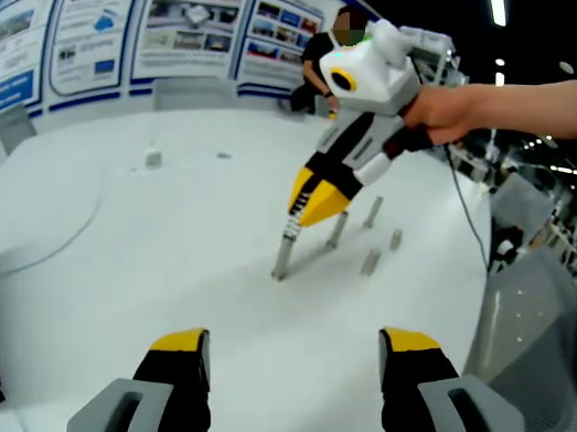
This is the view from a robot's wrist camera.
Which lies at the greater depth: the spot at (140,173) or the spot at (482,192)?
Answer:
The spot at (482,192)
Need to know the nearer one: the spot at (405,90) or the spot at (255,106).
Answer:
The spot at (405,90)
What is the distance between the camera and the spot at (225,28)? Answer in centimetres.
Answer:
About 159.2 cm
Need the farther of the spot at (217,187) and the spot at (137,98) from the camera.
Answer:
The spot at (137,98)
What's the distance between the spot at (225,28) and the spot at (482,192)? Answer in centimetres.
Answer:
About 236.1 cm
